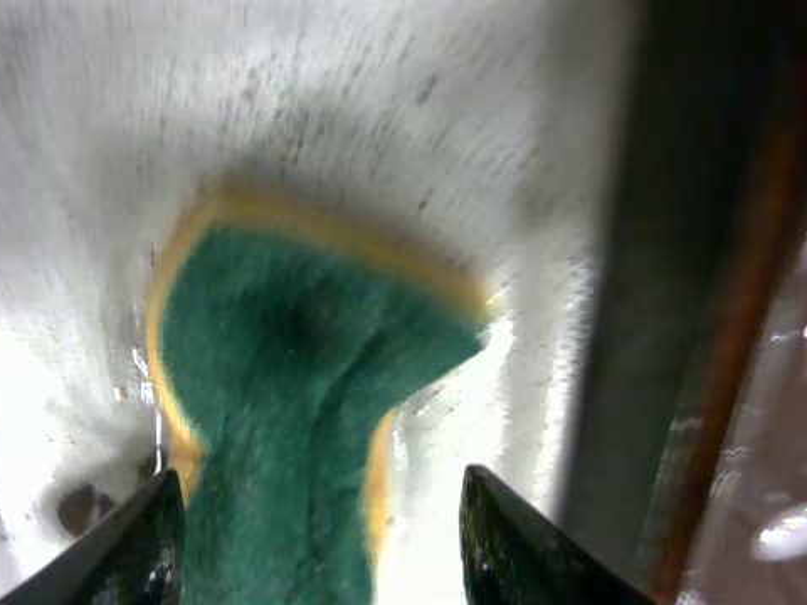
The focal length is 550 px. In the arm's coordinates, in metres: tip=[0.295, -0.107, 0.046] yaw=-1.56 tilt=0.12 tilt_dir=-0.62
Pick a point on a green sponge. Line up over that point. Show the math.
Green sponge: at (311, 321)
Spot straight below the gripper: (314, 403)
Error right in the image ≈ 0.000 m
Error up in the image ≈ 0.017 m
Image right, in the arm's axes = (cos(yaw), sin(yaw)) = (cos(-1.56), sin(-1.56)) = (0.011, -1.000)
Image up, in the arm's axes = (-sin(yaw), cos(yaw)) = (1.000, 0.011)
Move = error right * image right + error up * image up = 0.000 * (0.011, -1.000) + 0.017 * (1.000, 0.011) = (0.017, 0.000) m
Goal = tip + move = (0.295, -0.107) + (0.017, 0.000) = (0.312, -0.107) m
Length of the move = sqrt(0.017^2 + 0.000^2) = 0.017 m
Lined up before moving (within 0.02 m)? 0.017 < 0.02, so yes
